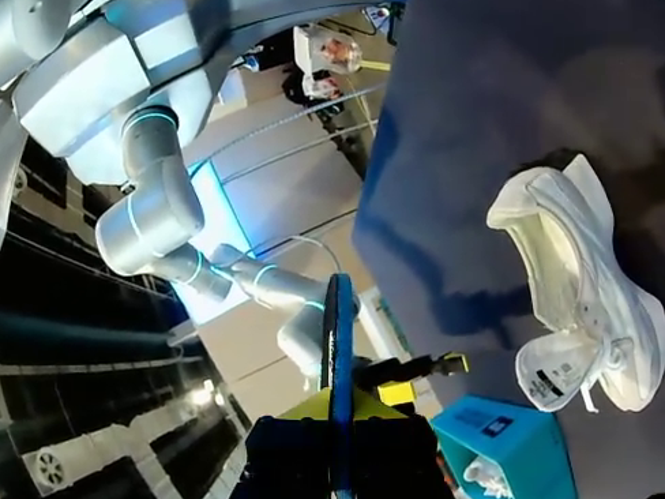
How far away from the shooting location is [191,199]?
0.41 meters

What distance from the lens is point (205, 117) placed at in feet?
1.85

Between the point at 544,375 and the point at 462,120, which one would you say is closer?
the point at 544,375

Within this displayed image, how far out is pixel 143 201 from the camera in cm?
36.3

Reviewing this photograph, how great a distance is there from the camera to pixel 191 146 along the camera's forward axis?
2426 millimetres

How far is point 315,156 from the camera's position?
2522 millimetres

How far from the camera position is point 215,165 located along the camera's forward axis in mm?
2362

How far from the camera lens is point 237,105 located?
8.519ft

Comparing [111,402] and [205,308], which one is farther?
[111,402]

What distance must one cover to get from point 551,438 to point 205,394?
692.5 cm

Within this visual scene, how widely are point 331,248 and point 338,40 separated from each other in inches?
63.21

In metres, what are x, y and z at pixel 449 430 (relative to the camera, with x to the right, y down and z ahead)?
(0.266, 0.408, 0.525)

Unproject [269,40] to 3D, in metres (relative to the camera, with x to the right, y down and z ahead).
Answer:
(-0.538, -1.762, 1.902)

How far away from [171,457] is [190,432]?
2.944 ft

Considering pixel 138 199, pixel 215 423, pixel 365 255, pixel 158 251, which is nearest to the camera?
pixel 138 199

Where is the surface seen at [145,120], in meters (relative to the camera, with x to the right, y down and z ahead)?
(-0.359, -0.257, 0.430)

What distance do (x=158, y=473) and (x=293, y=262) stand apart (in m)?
4.75

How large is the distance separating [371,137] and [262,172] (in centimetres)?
96.5

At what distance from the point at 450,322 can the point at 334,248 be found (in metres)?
1.69

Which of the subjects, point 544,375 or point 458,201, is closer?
point 544,375

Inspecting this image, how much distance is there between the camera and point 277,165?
7.990ft

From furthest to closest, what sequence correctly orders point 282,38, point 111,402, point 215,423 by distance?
point 215,423 > point 111,402 > point 282,38

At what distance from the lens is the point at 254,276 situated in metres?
0.68
